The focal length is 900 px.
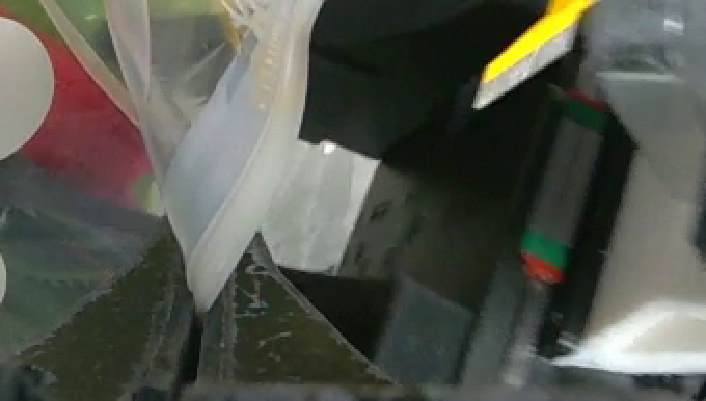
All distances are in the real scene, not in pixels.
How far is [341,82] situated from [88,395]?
0.422 feet

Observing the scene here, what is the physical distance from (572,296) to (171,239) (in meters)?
0.068

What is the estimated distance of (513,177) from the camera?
0.153 m

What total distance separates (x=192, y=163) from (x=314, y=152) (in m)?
0.339

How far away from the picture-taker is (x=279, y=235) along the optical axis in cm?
47.0

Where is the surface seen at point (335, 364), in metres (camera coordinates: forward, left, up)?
(0.082, 0.002, -0.014)

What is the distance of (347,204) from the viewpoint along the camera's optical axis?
499 mm

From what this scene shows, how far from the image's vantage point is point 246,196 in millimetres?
128

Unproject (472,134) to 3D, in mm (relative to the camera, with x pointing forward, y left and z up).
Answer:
(179, -23, 13)

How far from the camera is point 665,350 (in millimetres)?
150

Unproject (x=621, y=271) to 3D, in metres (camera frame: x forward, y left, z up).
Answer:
(0.147, -0.041, -0.011)

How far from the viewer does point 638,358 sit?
0.153 meters

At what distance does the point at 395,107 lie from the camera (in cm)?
19.9

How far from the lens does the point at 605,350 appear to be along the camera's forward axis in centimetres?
15.1

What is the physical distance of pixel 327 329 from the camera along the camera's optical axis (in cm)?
9.2
